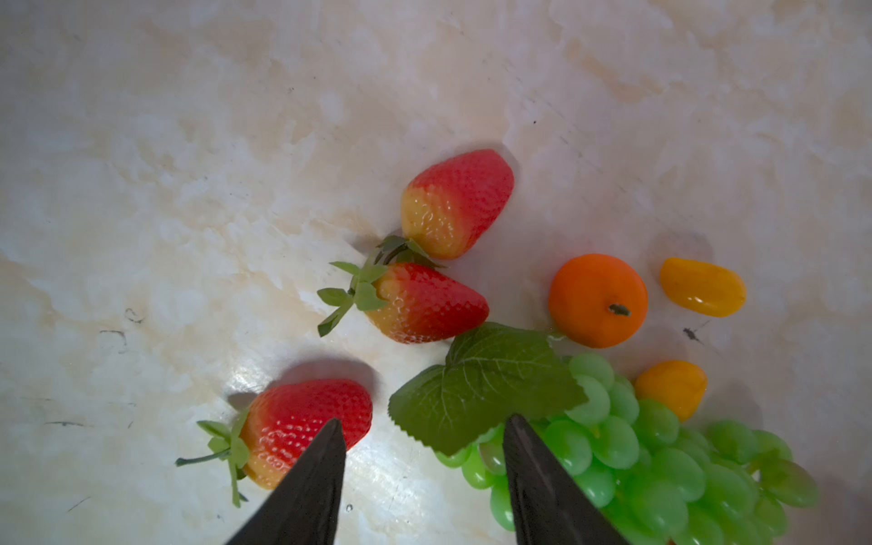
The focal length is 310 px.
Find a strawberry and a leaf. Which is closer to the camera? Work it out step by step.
Strawberry: at (455, 197), depth ≈ 13.2 cm
Leaf: at (504, 375), depth ≈ 11.0 cm
Compare the depths: 11.0 < 13.2
Closer: leaf
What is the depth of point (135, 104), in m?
0.151
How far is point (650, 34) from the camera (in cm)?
17.0
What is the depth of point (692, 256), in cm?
17.2
